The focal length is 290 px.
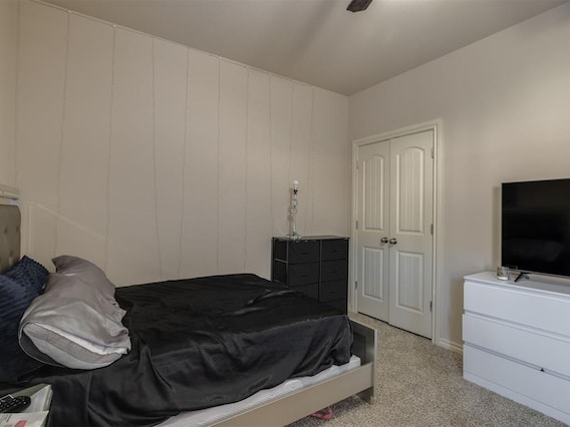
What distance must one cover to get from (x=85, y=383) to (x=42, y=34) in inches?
96.8

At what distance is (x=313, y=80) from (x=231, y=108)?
1093 mm

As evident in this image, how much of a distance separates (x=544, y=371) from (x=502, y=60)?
230 cm

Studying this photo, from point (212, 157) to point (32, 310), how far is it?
2.07m

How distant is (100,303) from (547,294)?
2.53 m

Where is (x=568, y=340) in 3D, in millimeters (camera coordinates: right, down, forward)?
(1645, 739, 1779)

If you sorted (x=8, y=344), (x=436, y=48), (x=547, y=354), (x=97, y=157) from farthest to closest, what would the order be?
(x=436, y=48) → (x=97, y=157) → (x=547, y=354) → (x=8, y=344)

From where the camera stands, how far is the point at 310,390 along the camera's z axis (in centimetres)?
152

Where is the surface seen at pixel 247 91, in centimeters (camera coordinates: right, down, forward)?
(-40, -129, 307)

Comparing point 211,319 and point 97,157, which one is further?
point 97,157

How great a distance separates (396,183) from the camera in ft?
10.7

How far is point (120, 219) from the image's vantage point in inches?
94.6

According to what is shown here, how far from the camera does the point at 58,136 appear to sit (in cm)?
216

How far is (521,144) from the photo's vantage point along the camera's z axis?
236 cm

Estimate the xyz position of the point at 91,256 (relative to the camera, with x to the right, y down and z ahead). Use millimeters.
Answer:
(-1560, 344, 2283)

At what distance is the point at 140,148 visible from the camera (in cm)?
249

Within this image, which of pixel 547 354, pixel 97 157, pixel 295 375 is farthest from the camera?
pixel 97 157

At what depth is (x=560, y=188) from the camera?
2.01 meters

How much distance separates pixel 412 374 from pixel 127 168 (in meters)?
2.80

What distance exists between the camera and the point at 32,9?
6.72 feet

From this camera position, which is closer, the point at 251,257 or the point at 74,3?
the point at 74,3

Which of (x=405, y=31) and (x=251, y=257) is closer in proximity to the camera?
(x=405, y=31)

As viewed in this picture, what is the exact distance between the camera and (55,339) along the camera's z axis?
995 millimetres
